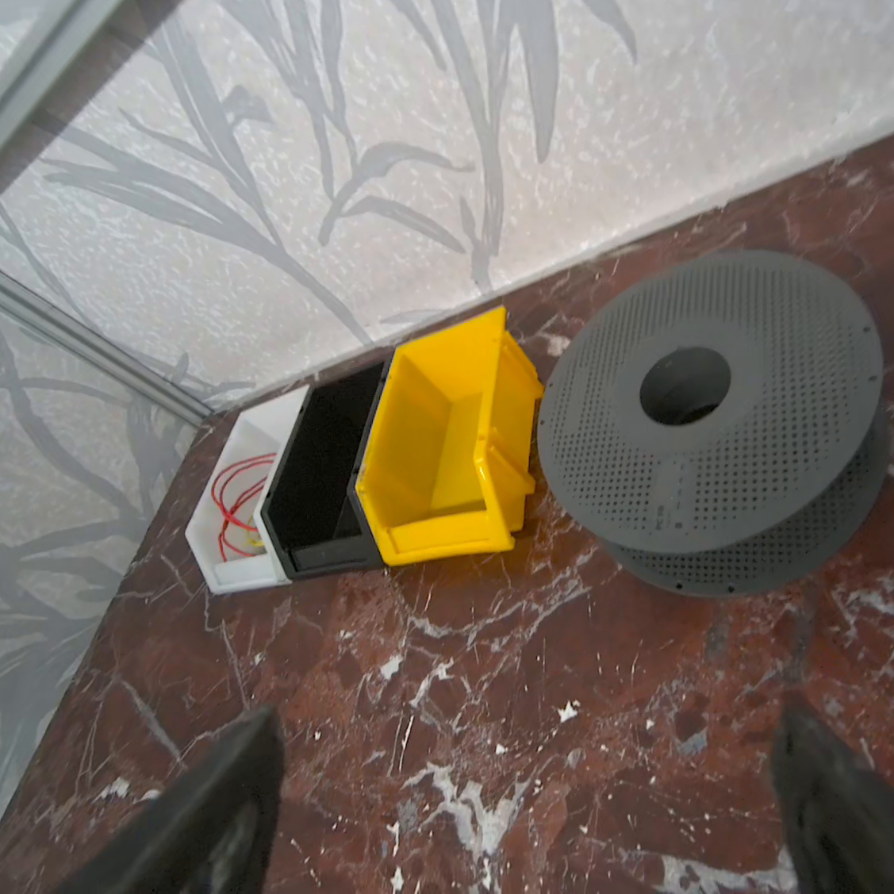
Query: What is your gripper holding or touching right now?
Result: My gripper isn't holding anything.
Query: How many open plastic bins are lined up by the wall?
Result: Three bins
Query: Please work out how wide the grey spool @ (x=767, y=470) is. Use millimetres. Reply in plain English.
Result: I'd estimate 194 mm.
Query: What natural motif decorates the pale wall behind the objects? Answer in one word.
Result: Leaves
